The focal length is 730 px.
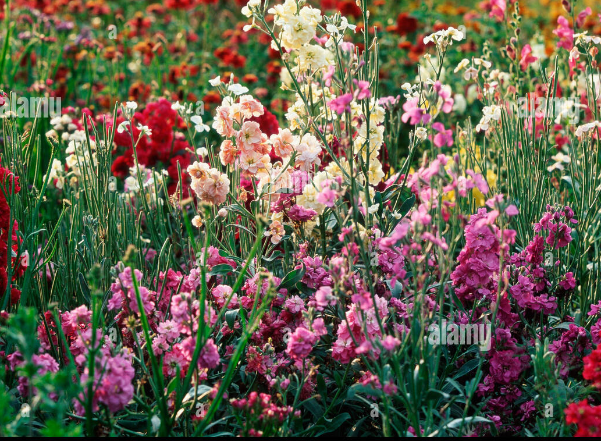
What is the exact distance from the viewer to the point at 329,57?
203cm

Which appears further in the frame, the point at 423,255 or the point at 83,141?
the point at 83,141

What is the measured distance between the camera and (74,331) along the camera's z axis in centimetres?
193

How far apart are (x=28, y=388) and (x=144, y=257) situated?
2.45 feet

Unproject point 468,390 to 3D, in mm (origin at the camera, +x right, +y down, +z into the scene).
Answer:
(404, 409, 1767)

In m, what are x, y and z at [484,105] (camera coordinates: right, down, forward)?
(0.71, -0.44, 2.80)

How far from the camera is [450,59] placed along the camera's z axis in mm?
4410

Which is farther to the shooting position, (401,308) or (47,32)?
(47,32)

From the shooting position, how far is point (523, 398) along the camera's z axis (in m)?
1.95

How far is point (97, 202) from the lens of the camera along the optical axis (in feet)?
7.37

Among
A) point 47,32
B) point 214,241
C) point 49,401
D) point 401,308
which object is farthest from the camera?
point 47,32

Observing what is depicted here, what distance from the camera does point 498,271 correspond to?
1921mm

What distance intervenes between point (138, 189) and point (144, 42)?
1.68 metres

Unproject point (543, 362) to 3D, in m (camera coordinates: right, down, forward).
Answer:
(0.55, 0.32, 1.65)

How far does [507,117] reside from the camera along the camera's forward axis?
8.56 ft

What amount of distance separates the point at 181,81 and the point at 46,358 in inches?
104

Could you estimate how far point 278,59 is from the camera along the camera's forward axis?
4.12m

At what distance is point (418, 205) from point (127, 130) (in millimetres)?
974

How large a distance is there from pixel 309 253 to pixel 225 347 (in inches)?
16.2

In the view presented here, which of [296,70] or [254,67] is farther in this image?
[254,67]

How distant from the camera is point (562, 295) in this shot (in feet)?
6.97

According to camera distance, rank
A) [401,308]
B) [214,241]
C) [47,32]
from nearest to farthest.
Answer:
[401,308] → [214,241] → [47,32]

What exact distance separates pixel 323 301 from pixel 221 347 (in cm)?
52
